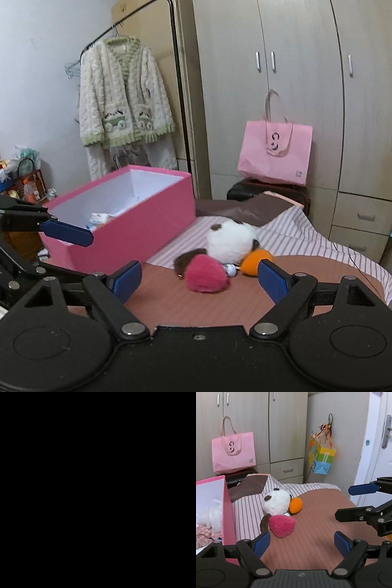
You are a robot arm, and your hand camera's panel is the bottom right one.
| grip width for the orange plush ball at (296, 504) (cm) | 3.7 |
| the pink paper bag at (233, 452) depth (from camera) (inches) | 30.7 |
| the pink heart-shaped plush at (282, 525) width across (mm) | 64 |
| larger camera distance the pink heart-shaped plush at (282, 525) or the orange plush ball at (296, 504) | orange plush ball |
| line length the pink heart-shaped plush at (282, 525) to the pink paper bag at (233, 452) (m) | 0.745 |
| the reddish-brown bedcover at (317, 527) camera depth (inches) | 13.6 |
